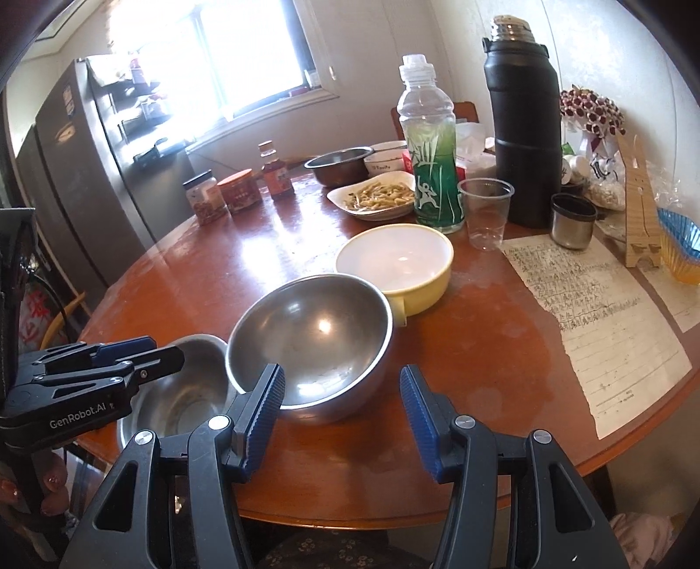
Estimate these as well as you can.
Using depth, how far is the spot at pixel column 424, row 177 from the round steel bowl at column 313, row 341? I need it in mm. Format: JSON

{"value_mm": 234}

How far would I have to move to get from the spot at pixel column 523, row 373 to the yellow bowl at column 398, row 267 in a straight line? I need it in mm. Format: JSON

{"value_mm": 169}

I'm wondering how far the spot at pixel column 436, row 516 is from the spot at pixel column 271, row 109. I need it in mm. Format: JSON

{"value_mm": 1608}

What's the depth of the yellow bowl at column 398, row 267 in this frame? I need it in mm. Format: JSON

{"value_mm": 287}

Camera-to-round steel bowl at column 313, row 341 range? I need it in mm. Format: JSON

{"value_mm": 209}

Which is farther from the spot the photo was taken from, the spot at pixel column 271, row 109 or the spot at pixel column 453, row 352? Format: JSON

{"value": "spot at pixel column 271, row 109"}

